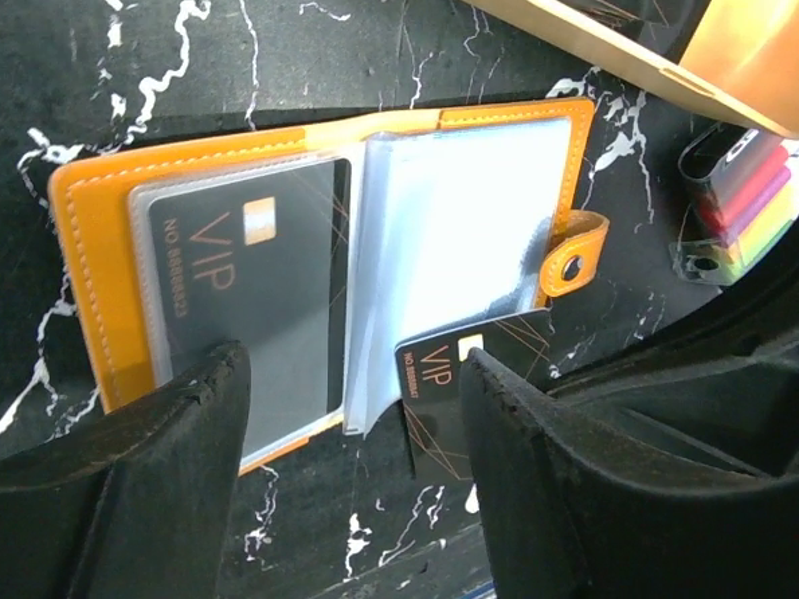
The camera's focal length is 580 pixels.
depth reading for the tan tray at (776, 69) (centimetres) = 20.1
the tan tray at (776, 69) left/right from fingers (centimetres; positive means right) = 14.8
fingertip-to-black credit card at (243, 235) lateral offset (centimetres; use signs: + is right) = -2.6
tool tip to the black credit card at (243, 235) along axis (centimetres) = 1.5
